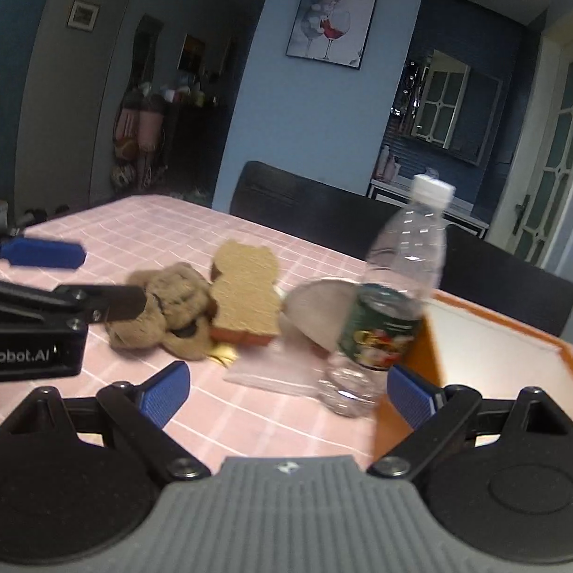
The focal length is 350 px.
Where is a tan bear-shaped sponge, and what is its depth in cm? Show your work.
Pixel: (247, 295)
Opposite edges: (210, 293), (277, 293)
Span in pixels = 277 − 210 = 67 px
True span ≈ 7.1 cm
Distance from the camera = focal length × true span / span in pixels = 350 × 7.1 / 67 = 37.1 cm
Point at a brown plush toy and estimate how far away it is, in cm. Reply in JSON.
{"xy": [169, 314], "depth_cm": 32.9}
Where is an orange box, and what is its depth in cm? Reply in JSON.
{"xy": [506, 356], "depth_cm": 34.8}
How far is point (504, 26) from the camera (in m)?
1.714
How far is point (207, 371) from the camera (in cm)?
32.7
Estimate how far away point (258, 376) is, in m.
0.337
